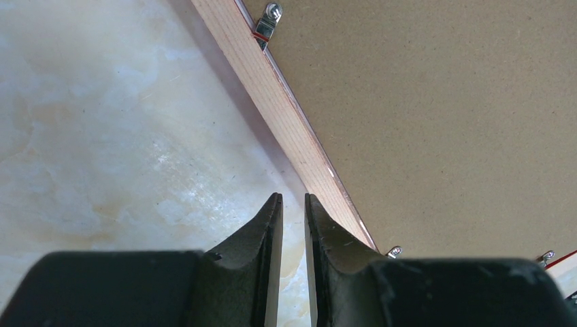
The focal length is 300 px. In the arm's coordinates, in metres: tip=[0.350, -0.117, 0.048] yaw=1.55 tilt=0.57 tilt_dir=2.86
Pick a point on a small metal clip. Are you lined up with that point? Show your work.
Small metal clip: pixel (267, 23)
Going straight down, the gripper lands at: (284, 179)
Error right in the image ~ -0.011 m
Error up in the image ~ 0.084 m
Image right, in the arm's axes = (cos(yaw), sin(yaw)) = (cos(1.55), sin(1.55)) = (0.021, 1.000)
Image up, in the arm's axes = (-sin(yaw), cos(yaw)) = (-1.000, 0.021)
Move = error right * image right + error up * image up = -0.011 * (0.021, 1.000) + 0.084 * (-1.000, 0.021) = (-0.084, -0.009) m
New position = tip + move = (0.350, -0.117) + (-0.084, -0.009) = (0.266, -0.126) m
Distance to move = sqrt((-0.084)**2 + (-0.009)**2) = 0.084 m
Lined up (within 0.02 m)? 0.084 >= 0.02, so no
